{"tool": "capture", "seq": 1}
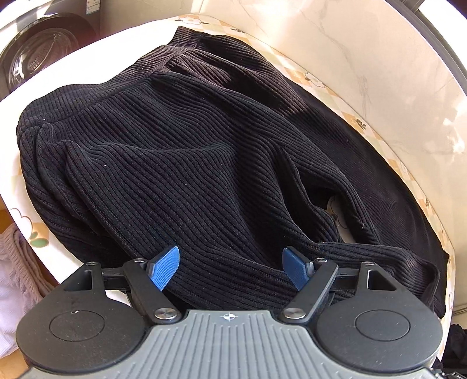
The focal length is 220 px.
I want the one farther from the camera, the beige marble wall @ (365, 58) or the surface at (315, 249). the beige marble wall @ (365, 58)
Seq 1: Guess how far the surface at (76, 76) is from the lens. approx. 8.9 inches
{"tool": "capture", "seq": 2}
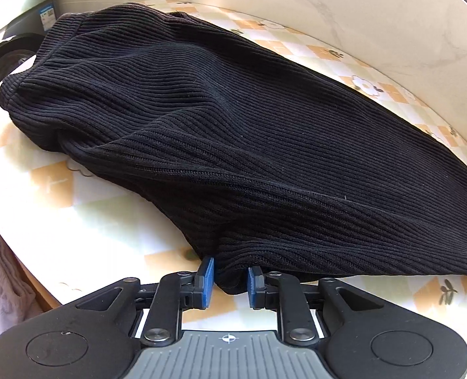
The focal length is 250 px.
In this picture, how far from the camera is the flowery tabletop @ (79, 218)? approx. 6.1 inches
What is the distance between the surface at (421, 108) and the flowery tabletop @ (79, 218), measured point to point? approx. 19.1 inches
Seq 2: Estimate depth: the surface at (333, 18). approx. 14.3 inches
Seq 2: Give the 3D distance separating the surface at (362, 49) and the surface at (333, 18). approx. 3.3 inches
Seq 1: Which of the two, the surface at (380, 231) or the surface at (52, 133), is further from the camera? the surface at (380, 231)
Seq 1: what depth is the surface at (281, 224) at approx. 8.1 inches
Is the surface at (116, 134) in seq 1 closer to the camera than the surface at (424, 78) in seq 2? yep
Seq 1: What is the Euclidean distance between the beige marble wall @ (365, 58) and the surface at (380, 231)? approx. 14.8 inches
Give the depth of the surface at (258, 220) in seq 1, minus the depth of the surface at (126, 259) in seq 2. 2.7 inches
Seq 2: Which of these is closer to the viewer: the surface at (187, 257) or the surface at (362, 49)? the surface at (187, 257)
